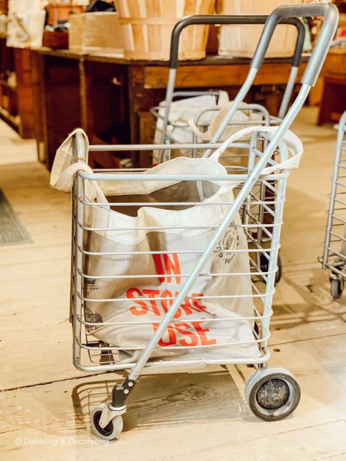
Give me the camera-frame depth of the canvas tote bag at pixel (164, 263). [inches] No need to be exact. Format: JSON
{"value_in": 75}
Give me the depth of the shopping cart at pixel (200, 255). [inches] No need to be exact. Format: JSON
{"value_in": 75}
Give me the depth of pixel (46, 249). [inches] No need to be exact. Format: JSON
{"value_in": 116}
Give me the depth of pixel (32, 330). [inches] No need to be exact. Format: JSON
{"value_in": 92}
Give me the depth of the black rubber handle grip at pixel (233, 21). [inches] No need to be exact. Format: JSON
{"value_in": 92}
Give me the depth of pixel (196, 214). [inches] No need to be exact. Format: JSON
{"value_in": 74}
